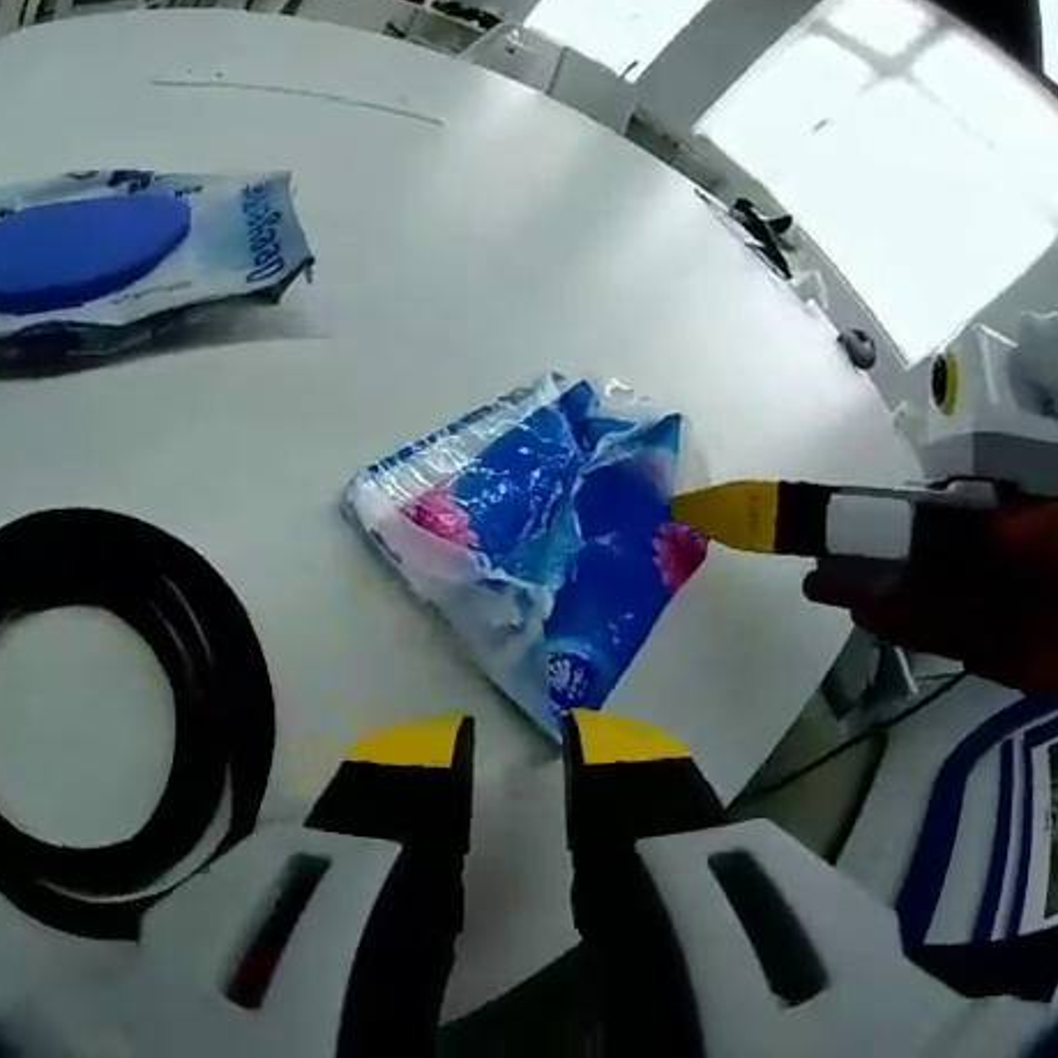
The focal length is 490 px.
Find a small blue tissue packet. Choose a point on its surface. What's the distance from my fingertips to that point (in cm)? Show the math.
Where the fingertips would meet: at (511, 690), depth ≈ 12.4 cm
Small blue tissue packet: at (522, 517), depth ≈ 16.7 cm
Ahead = object depth - fingertip depth = 16.7 - 12.4 = 4.3 cm
Right of the fingertips ≈ 0.3 cm
Down from the fingertips ≈ -4.5 cm
Total distance = √(ahead² + right² + down²) = √(4.3² + 0.3² + (-4.5)²) = 6.2 cm
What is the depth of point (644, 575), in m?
0.180
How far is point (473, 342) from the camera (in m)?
0.213
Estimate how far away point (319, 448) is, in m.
0.146
